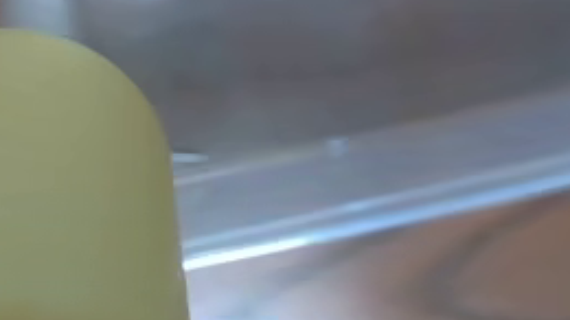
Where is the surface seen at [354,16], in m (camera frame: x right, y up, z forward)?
(0.030, 0.066, 0.334)

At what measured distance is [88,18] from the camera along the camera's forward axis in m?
0.316

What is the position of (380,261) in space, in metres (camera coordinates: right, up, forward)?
(0.045, -0.050, 0.359)

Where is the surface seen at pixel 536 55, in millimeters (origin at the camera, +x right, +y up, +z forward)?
(115, 49, 352)

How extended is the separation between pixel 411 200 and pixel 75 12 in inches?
7.14

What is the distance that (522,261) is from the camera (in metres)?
0.371

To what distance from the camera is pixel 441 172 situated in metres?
0.356

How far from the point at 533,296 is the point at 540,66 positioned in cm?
11.4

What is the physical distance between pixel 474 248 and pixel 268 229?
0.335 ft

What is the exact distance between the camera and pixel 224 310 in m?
0.351

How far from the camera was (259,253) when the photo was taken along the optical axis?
34.9 centimetres

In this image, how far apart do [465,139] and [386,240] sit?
2.40 inches

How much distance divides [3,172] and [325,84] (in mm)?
262

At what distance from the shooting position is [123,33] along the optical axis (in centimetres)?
32.0

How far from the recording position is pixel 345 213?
0.352m

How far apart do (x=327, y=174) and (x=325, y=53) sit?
0.057 m

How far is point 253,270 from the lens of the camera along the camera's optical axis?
350mm

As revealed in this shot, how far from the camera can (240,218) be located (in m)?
0.344
